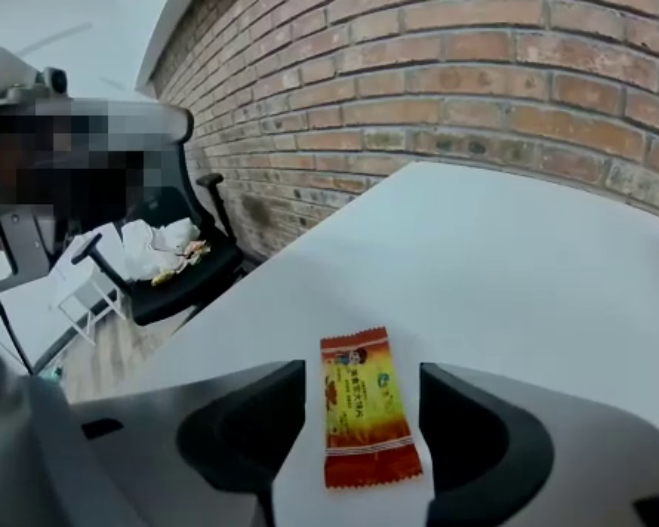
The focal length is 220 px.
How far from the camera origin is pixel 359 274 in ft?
0.610

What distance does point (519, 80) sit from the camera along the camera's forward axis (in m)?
0.210

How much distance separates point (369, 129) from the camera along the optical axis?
17.65 inches

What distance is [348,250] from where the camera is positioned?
0.215m

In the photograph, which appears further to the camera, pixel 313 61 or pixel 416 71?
pixel 313 61

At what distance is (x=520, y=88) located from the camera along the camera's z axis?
215mm

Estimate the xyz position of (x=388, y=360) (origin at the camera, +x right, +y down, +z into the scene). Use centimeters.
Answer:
(3.3, 5.7, 12.2)

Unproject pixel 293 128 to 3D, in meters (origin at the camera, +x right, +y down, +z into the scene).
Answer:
(-0.113, -0.391, 0.597)

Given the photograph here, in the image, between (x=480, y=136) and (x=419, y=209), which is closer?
(x=419, y=209)

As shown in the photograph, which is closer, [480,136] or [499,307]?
[499,307]

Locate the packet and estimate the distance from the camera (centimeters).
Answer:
(366,413), 10.0 centimeters

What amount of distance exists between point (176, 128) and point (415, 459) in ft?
0.714

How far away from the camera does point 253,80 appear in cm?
58.5

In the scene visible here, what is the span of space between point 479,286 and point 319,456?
0.153 meters

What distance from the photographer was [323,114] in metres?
0.504

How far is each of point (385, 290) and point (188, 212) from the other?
119.5 centimetres

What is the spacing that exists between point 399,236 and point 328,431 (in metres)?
0.179

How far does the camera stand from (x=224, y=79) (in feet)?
2.197
